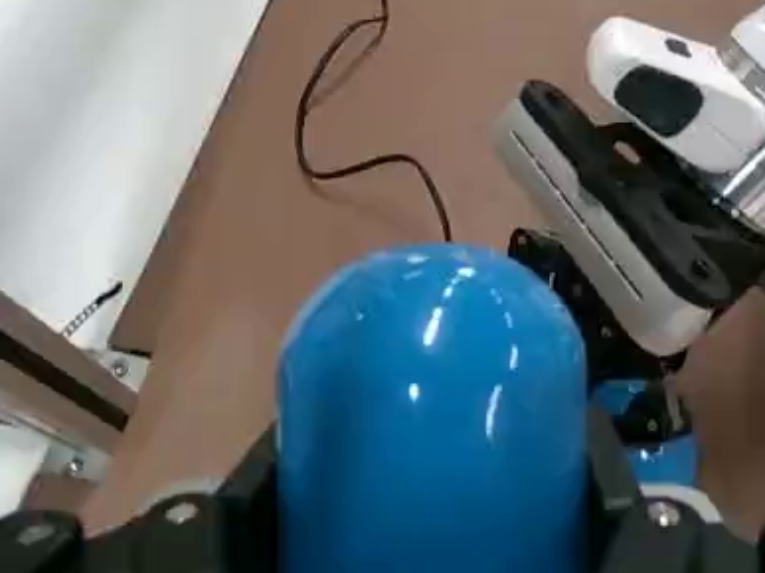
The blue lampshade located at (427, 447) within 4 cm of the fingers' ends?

No

